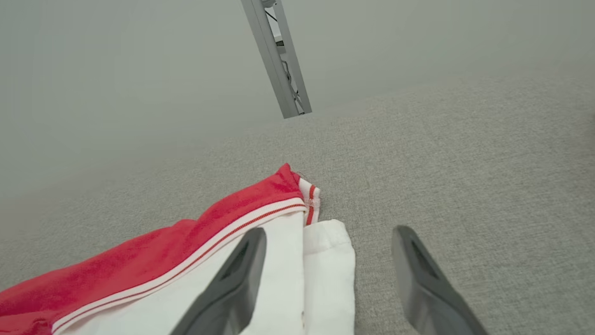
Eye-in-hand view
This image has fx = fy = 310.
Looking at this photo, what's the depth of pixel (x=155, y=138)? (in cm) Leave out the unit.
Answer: 74
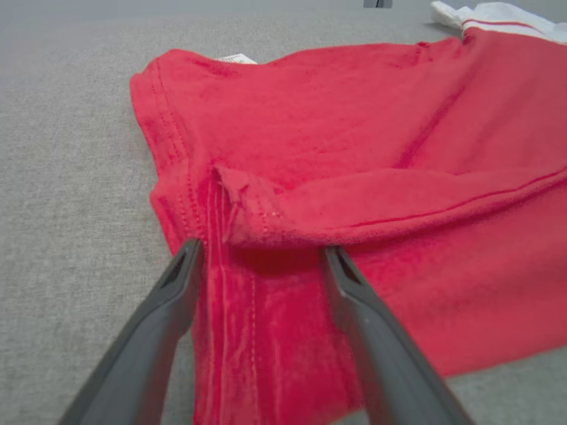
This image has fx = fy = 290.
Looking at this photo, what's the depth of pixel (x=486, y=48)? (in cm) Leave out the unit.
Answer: 21
